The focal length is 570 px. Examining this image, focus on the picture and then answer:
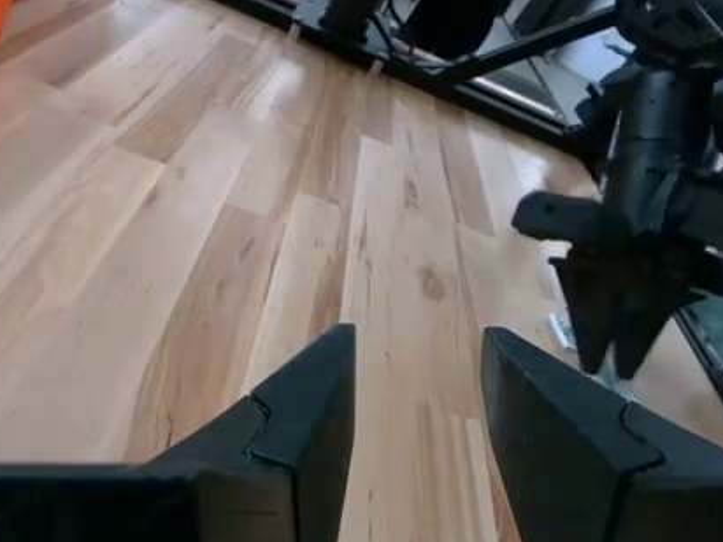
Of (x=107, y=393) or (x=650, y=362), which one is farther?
(x=650, y=362)

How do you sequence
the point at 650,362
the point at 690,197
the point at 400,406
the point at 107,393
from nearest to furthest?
the point at 107,393 < the point at 400,406 < the point at 690,197 < the point at 650,362

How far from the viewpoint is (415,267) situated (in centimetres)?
41.1

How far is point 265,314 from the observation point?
31.5 cm

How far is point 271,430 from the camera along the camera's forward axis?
0.07m

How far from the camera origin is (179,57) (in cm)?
52.0

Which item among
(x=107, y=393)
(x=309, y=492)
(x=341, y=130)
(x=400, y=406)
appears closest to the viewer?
(x=309, y=492)

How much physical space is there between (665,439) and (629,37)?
39.6cm

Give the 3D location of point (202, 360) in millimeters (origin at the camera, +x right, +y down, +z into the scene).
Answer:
(-76, 43, 276)

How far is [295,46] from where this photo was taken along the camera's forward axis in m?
0.67

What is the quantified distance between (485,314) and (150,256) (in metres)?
0.22

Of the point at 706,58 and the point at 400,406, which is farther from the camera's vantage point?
the point at 706,58

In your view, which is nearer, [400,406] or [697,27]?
[400,406]

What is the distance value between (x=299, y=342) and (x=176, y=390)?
0.07 meters

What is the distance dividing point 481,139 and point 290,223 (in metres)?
0.36

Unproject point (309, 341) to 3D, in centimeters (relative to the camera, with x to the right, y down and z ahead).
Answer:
(-2.8, 3.9, 31.4)

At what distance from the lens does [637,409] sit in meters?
0.07

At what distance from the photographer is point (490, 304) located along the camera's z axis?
413 millimetres

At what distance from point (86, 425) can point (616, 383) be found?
1.106ft

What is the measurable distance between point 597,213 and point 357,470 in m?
0.20

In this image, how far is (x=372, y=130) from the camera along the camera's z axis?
1.867ft

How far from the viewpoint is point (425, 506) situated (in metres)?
0.26

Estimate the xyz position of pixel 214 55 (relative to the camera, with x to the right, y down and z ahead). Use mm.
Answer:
(-143, -211, 554)
